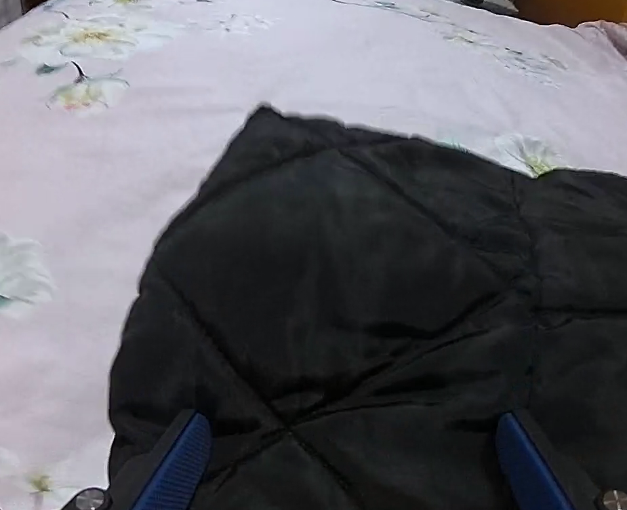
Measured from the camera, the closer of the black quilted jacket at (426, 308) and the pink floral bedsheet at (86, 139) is the black quilted jacket.
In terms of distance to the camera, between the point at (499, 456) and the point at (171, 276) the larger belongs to the point at (171, 276).
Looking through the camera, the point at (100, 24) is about 44.5 cm away.
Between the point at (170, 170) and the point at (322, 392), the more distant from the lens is the point at (170, 170).
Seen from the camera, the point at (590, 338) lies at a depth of 10.8 cm.
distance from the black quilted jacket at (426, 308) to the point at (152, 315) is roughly 8.2 cm
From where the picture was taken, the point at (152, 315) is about 12.1 cm away.
